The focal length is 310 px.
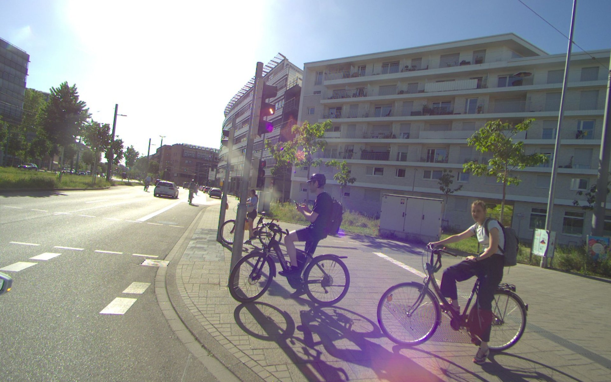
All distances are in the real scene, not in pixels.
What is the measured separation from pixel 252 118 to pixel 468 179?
1442 inches

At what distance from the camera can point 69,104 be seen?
20634mm

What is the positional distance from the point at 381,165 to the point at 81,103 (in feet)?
105

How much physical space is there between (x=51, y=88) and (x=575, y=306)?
27.3m

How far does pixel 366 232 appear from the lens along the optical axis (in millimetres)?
15726

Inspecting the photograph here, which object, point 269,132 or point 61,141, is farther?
point 61,141

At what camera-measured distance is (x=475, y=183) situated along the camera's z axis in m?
35.4

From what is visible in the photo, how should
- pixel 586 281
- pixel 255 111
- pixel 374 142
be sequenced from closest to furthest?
pixel 255 111 → pixel 586 281 → pixel 374 142

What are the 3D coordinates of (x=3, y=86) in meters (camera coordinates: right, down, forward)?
(-67.73, -24.28, 70.23)

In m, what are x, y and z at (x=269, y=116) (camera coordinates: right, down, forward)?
(-0.60, -1.26, 4.97)

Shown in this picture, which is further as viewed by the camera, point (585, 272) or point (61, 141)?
point (61, 141)

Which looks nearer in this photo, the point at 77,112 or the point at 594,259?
the point at 594,259

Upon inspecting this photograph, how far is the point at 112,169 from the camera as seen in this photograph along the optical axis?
4213cm

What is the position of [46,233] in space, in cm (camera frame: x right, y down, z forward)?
(-591, 74, 714)

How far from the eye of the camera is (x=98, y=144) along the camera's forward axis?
31068mm

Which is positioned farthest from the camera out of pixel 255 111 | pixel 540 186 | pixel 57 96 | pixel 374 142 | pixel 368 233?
pixel 374 142

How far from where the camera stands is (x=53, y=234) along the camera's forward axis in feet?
23.4

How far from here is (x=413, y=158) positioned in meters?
39.1

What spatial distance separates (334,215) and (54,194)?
17.6 meters

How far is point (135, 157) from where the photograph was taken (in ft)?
173

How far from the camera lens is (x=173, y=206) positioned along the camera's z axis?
65.5 ft

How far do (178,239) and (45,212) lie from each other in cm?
484

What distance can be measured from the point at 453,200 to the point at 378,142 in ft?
37.9
